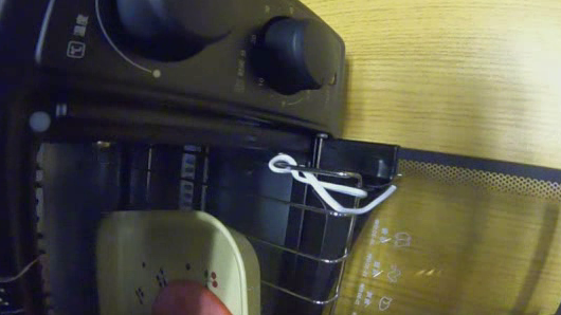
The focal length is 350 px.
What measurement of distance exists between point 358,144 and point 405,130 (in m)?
0.043

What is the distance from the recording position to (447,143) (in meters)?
0.185

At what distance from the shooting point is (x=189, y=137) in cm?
12.1

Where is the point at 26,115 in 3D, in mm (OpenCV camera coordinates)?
(-63, -14, 70)

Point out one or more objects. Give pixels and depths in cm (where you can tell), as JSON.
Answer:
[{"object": "table", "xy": [511, 8]}, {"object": "white wire clip", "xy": [323, 189]}, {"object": "cream plate", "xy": [151, 251]}, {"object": "black toaster oven", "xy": [24, 72], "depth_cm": 6.6}, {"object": "wire rack", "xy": [310, 251]}]

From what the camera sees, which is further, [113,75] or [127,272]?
[127,272]

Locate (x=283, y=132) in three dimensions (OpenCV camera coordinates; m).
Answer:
(0.001, -0.014, 0.165)

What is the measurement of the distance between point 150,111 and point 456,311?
0.672 feet

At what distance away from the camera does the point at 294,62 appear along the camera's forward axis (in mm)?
131

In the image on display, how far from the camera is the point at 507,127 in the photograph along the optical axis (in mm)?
165

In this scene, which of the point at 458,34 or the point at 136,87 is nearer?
the point at 136,87

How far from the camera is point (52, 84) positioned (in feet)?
0.239

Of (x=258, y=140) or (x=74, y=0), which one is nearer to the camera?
(x=74, y=0)

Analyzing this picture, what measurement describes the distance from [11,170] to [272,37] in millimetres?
107

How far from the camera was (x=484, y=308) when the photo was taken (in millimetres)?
163

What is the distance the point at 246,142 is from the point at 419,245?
0.411ft

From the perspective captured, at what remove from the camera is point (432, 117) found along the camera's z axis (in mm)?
190

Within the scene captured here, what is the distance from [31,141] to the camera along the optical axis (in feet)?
0.239
